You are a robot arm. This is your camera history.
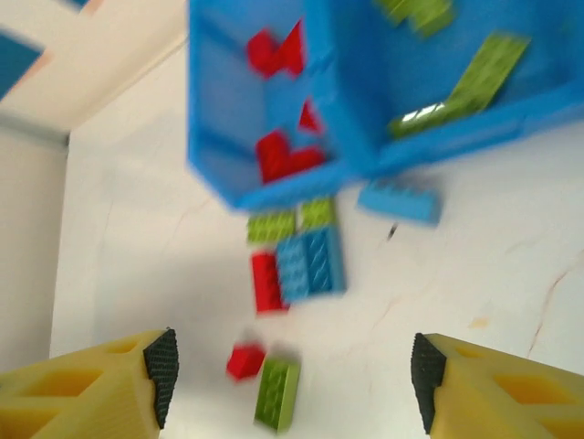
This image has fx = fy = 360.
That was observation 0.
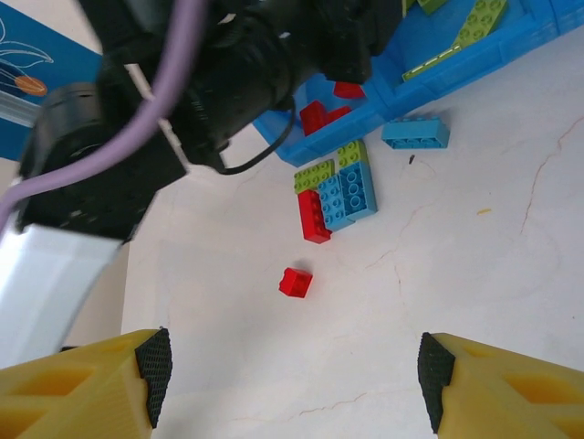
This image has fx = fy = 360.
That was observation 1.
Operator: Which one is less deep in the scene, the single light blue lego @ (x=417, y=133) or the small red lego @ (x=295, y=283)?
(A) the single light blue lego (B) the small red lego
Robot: (A) the single light blue lego
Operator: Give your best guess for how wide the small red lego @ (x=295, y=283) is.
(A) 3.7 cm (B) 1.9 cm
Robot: (A) 3.7 cm
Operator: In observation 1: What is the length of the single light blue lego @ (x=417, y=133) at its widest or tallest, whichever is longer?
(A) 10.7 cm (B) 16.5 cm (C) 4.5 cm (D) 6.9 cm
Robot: (D) 6.9 cm
